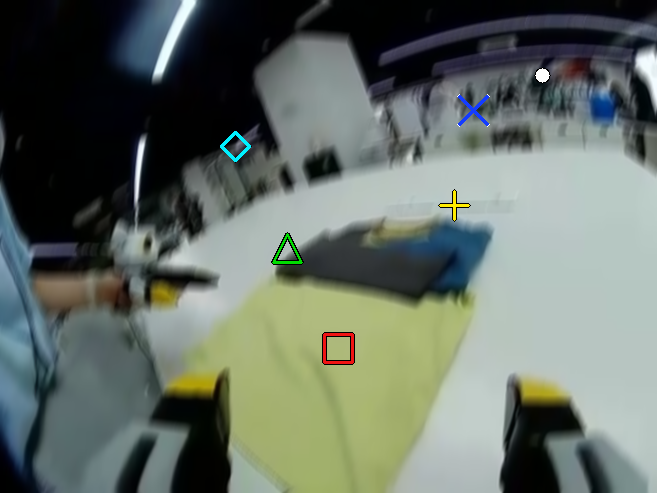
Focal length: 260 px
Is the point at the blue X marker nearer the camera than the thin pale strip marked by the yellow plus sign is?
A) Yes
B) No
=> B)
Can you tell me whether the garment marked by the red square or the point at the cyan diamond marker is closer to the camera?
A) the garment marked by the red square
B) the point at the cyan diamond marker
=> A)
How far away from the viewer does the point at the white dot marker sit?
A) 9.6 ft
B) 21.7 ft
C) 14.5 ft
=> A)
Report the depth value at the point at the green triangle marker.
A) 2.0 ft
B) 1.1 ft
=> A)
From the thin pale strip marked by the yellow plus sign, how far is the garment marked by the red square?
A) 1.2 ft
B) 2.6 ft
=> A)
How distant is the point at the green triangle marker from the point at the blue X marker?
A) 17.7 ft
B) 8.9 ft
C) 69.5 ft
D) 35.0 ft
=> A)
